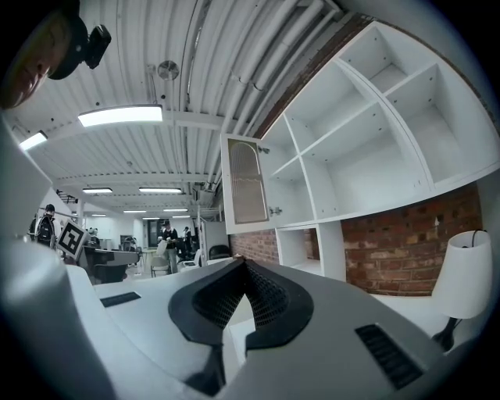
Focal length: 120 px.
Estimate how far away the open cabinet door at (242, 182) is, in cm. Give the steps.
Actual span: about 28.7 cm
Edges: (222, 184), (268, 181)
Span in the image = sqrt((268 - 222)^2 + (184 - 181)^2) = 46 px
Distance = focal length * actual span / span in the image = 120 * 28.7 / 46 = 74.9 cm
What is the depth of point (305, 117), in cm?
61.7
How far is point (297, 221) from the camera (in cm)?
75.7
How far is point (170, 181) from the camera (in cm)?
281.8
